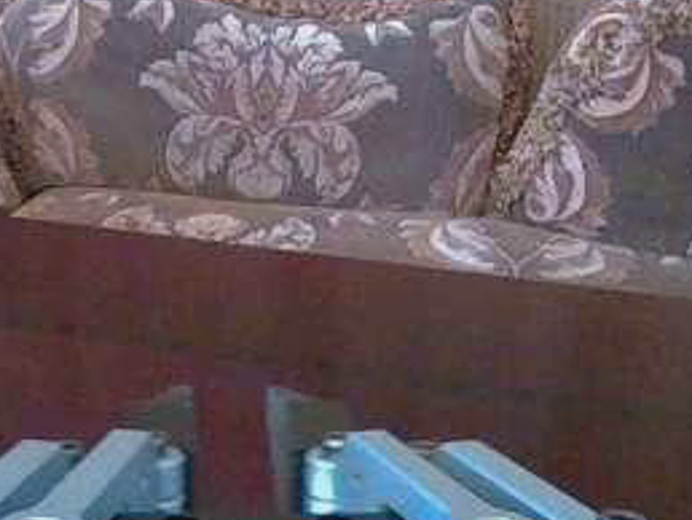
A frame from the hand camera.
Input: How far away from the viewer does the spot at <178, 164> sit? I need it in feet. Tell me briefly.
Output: Depth: 4.4 ft.
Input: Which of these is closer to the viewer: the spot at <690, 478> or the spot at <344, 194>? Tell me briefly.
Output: The spot at <690, 478>, by the look of it.
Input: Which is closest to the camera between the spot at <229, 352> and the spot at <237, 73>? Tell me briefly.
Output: Looks like the spot at <229, 352>.
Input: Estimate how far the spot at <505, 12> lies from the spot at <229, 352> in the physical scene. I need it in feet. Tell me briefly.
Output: Best guess: 3.6 ft.
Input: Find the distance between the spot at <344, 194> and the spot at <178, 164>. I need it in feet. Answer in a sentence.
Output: They're about 0.7 ft apart.
